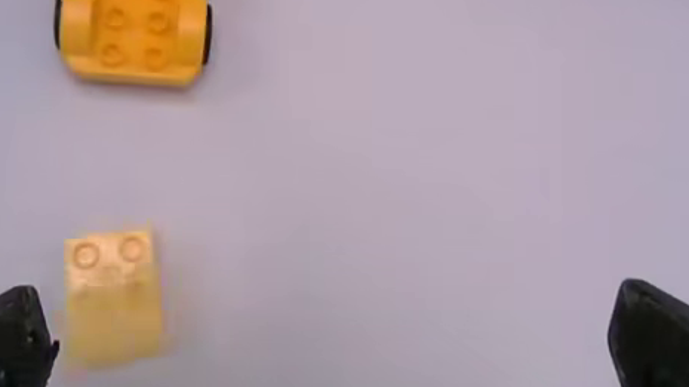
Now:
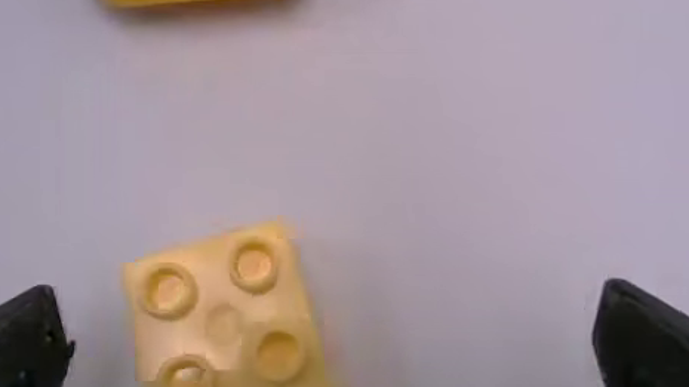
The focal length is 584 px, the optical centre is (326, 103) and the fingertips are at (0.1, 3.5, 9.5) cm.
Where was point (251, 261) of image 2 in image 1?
[130, 245]
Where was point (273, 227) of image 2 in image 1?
[146, 232]
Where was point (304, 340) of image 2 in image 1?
[150, 288]
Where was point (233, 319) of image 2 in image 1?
[116, 272]
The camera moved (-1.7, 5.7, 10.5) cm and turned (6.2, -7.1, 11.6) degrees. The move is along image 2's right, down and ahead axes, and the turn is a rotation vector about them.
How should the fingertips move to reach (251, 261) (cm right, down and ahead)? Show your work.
Same point in image 1: (130, 245)
Lens distortion: small
With the camera's turn undone = (130, 245) rotated by (-6.2, 7.1, -11.6) degrees = (240, 338)
Shift in y = 338 - 261 = 77 px
Pixels from centre = 338 - 103 = 235 px
Depth = (focal length * move down - pixels from centre * move ahead) / shift = (584 * 5.7 - 235 * 10.5) / 77 = (3328.8 - 2467.5) / 77 = 861.3 / 77 = 11.2 cm
Right of the camera = (x - centre x) * depth / focal length = (251 - 326) * 11.2 / 584 = -1.4 cm
Down from the camera = (y - centre y) * depth / focal length = (261 - 103) * 11.2 / 584 = 3.0 cm
From the fingertips = (right, down, depth) - fingertips = (-1.4, 3.0, 11.2) - (0.1, 3.5, 9.5) = (-1.5, -0.5, 1.7) cm
Is that point where the fingertips would close? no
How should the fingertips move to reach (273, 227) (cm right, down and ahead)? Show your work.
Same point in image 1: (146, 232)
Lens distortion: small
With the camera's turn undone = (146, 232) rotated by (-6.2, 7.1, -11.6) degrees = (254, 322)
Shift in y = 322 - 227 = 95 px
Pixels from centre = 322 - 103 = 219 px
Depth = (focal length * move down - pixels from centre * move ahead) / shift = (584 * 5.7 - 219 * 10.5) / 95 = (3328.8 - 2299.5) / 95 = 1029.3 / 95 = 10.8 cm
Right of the camera = (x - centre x) * depth / focal length = (273 - 326) * 10.8 / 584 = -1.0 cm
Down from the camera = (y - centre y) * depth / focal length = (227 - 103) * 10.8 / 584 = 2.3 cm
From the fingertips = (right, down, depth) - fingertips = (-1.0, 2.3, 10.8) - (0.1, 3.5, 9.5) = (-1.1, -1.2, 1.3) cm
Is that point where the fingertips would close? no
